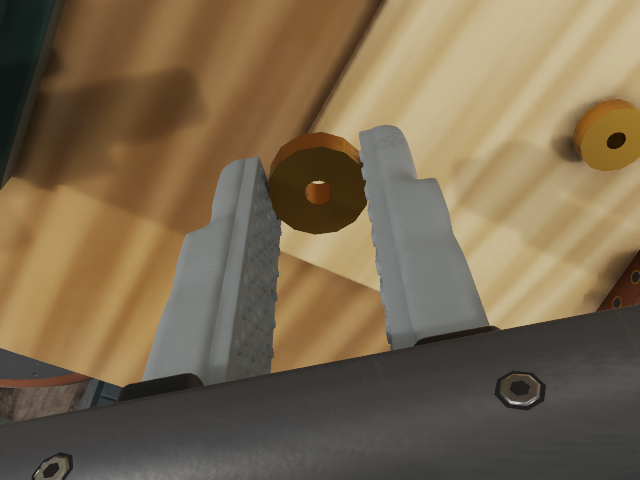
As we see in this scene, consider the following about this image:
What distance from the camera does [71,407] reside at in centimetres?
165.4

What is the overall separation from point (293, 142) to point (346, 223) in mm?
24

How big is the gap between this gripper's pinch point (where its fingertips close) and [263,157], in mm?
86

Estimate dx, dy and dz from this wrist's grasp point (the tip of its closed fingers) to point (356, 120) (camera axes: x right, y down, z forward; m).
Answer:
(0.014, -0.027, 0.065)

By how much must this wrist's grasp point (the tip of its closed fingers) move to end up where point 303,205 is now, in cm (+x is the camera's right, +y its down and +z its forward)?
(-0.4, 0.8, -0.4)

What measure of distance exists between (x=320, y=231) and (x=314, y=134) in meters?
0.025

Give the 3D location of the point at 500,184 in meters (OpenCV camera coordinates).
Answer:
(0.071, -0.022, 0.234)

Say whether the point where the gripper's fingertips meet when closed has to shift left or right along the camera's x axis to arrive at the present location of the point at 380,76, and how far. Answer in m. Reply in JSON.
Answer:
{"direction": "right", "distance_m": 0.022}

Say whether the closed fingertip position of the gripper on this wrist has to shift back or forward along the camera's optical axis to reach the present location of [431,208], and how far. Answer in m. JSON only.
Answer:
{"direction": "back", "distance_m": 0.043}

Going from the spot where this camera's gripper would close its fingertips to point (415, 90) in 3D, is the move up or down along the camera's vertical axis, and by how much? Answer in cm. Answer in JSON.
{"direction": "up", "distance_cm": 3.7}

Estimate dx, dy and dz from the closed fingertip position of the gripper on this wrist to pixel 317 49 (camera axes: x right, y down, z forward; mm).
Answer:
(0, -51, 58)

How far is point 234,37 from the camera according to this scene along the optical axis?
207 millimetres

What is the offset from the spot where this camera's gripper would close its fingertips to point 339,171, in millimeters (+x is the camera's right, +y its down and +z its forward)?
(5, 0, -10)

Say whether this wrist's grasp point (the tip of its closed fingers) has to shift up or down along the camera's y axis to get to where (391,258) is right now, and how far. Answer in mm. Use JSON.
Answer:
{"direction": "down", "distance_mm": 19}

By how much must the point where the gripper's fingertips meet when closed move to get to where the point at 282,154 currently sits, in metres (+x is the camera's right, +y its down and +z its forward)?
(-0.009, -0.004, -0.009)

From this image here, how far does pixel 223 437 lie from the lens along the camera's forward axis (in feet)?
0.206

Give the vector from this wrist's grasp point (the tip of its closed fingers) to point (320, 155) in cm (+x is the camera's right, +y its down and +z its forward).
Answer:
(0.1, -0.4, -1.2)

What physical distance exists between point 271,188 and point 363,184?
0.073ft

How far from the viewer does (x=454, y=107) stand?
0.215 m

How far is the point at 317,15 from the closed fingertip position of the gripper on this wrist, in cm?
7.9
